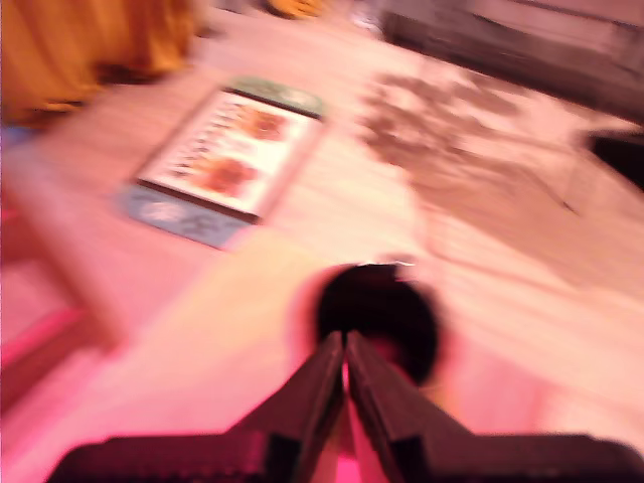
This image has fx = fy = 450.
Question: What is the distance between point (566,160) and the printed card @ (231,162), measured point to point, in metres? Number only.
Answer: 1.30

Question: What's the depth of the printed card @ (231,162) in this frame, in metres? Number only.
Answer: 1.58

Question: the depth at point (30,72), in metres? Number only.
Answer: 1.44

